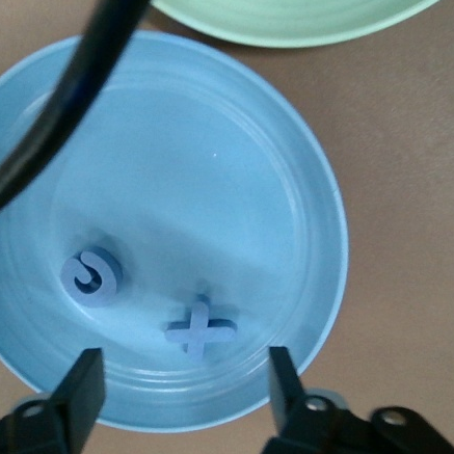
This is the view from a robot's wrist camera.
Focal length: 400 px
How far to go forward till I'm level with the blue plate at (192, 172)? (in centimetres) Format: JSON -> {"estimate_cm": 5.1}
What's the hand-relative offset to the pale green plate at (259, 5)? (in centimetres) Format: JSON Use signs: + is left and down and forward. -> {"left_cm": -3.2, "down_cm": -15.0, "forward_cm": 3.1}
